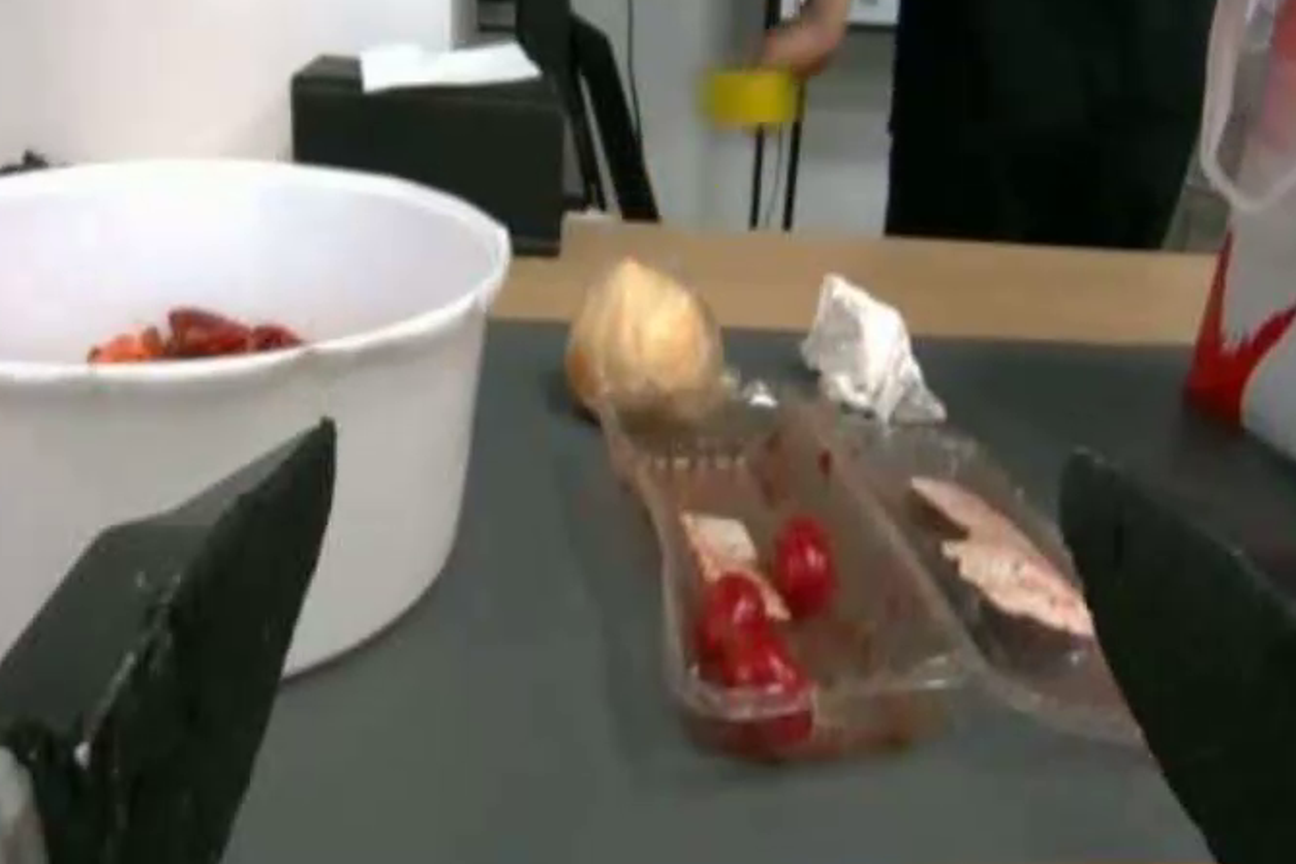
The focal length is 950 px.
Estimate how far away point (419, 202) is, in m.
0.412
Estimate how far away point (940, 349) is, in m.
0.614
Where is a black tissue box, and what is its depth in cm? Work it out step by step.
Location: (483, 146)
Endpoints: (293, 141), (565, 168)
Span in the image = sqrt((565 - 293)^2 + (168 - 141)^2) = 273 px
Real span: about 19.8 cm
Depth = focal length * real span / span in the image = 950 * 19.8 / 273 = 68.9 cm
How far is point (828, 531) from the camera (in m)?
0.379
